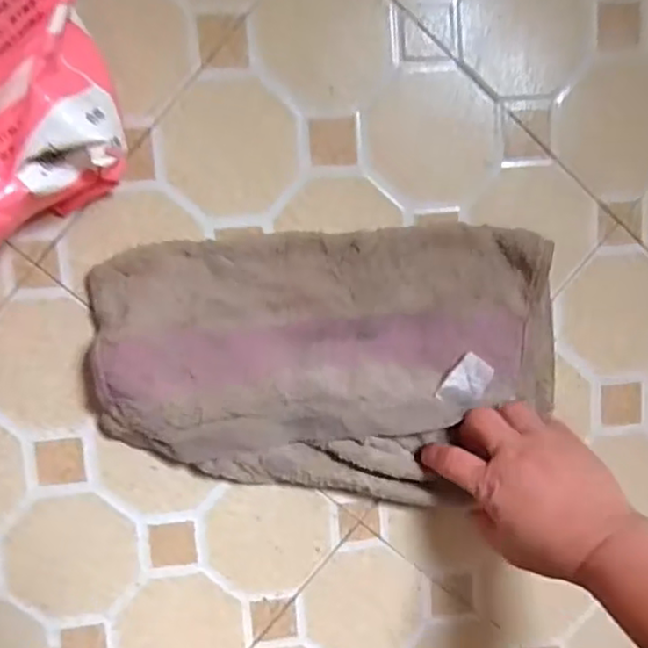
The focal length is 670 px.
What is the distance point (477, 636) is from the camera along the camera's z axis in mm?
528

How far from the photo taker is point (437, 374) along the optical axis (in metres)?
0.48

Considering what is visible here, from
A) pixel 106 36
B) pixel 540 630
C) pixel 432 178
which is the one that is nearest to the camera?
pixel 106 36

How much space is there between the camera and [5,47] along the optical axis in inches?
15.00

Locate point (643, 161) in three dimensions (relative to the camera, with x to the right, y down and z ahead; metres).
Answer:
(0.233, -0.119, 0.489)

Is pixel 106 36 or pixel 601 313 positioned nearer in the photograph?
pixel 106 36

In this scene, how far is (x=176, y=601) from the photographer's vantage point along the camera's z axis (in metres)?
0.50

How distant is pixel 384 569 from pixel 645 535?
20.2cm

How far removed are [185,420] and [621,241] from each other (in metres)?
0.34

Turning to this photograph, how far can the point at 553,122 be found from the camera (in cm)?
48.4

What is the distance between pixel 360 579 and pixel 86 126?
1.225 feet

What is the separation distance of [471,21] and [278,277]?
0.729ft

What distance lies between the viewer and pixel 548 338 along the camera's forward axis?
0.50 m

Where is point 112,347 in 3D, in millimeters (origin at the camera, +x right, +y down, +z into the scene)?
(-139, 15, 440)

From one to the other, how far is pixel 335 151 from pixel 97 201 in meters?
0.17

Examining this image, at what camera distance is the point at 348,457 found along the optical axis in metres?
0.48

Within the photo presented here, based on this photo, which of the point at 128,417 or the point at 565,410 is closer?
the point at 128,417

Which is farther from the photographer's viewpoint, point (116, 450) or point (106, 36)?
point (116, 450)

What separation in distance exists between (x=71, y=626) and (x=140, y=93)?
38.2 cm

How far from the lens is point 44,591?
0.49m

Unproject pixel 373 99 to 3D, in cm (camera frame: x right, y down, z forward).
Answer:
(3.5, -15.6, 46.6)

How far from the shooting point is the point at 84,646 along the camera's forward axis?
0.49m

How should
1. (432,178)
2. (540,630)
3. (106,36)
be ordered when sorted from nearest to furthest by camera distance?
(106,36) < (432,178) < (540,630)
